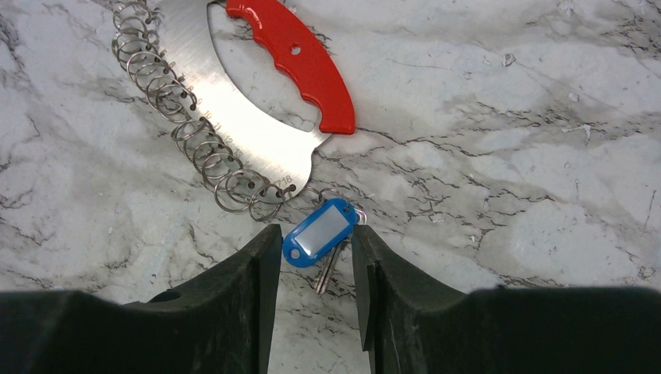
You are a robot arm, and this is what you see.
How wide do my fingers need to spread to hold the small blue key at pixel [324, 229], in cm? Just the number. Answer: 2.2
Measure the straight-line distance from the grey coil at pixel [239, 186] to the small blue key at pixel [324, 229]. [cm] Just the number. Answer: 5.7
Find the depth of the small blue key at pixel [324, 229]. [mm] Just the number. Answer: 188
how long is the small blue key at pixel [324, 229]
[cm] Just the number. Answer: 4.8
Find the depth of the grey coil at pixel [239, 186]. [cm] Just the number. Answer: 20.0
